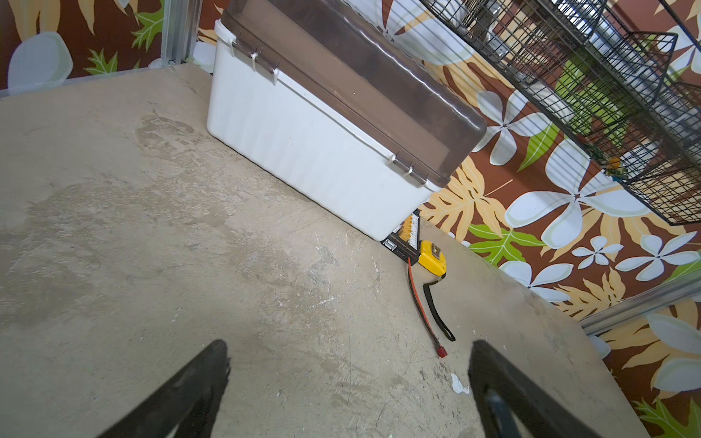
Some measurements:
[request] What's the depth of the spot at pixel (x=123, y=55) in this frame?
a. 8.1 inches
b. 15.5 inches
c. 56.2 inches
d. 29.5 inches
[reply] b
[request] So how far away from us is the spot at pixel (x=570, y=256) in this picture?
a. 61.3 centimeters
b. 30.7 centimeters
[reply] a
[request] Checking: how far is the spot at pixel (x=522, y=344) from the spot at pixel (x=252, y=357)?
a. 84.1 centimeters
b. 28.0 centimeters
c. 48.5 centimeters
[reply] c
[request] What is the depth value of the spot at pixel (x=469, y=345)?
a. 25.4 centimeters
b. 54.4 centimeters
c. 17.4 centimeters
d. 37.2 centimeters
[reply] d
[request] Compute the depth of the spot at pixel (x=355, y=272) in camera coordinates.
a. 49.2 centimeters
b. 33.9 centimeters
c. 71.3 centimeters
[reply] b
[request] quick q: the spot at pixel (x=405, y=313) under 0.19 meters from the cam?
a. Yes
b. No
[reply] b
